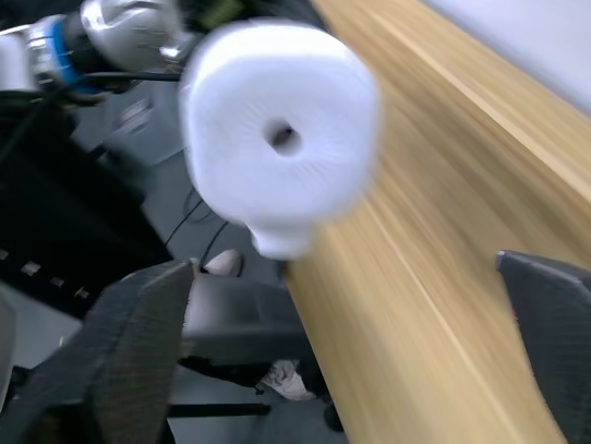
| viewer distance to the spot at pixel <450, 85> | 41cm. |
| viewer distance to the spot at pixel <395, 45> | 49cm. |
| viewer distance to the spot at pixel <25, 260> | 56cm. |
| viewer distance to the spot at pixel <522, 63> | 40cm. |
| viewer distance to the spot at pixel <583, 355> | 7cm. |
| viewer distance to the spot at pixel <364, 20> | 55cm. |
